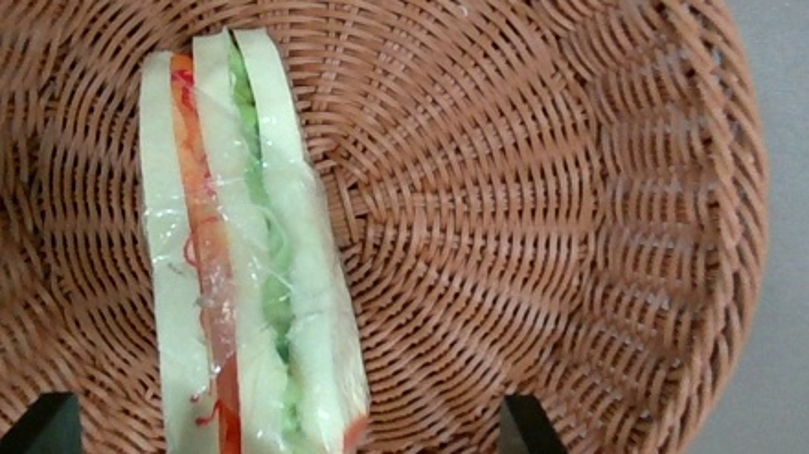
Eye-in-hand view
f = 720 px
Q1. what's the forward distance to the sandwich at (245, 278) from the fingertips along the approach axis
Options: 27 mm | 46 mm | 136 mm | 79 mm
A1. 27 mm

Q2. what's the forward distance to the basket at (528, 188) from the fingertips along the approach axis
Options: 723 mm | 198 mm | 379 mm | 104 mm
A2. 104 mm

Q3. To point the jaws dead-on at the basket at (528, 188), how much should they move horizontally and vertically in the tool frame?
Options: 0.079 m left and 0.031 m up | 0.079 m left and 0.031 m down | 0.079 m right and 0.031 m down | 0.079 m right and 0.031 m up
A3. 0.079 m right and 0.031 m up

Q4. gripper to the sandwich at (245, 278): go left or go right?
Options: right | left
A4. left

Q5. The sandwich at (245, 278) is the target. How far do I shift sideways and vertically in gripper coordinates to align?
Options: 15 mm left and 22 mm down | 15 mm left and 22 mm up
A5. 15 mm left and 22 mm up

